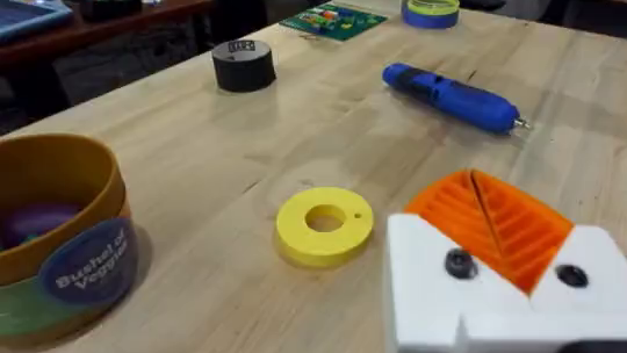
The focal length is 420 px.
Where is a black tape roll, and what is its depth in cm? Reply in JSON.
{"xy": [240, 57], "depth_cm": 61.2}
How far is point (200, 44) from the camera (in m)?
2.891
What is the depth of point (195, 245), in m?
0.377
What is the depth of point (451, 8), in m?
0.868
